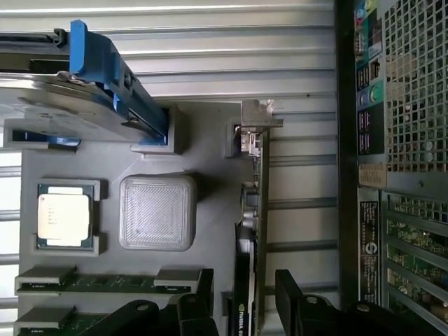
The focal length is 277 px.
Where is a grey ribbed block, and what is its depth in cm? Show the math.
Location: (156, 213)
Endpoints: (120, 211), (196, 213)
Apparent size = sqrt((196 - 120)^2 + (213 - 211)^2) = 76 px
True size ≈ 2.8 cm
Distance from the camera = focal length * true size / apparent size = 277 * 2.8 / 76 = 10.2 cm
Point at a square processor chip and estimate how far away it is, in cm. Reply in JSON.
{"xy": [65, 215], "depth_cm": 22.7}
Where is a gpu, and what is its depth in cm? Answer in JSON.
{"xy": [253, 210], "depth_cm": 17.8}
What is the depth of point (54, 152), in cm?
24.1
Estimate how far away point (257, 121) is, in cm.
12.5
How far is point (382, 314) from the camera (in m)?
0.091
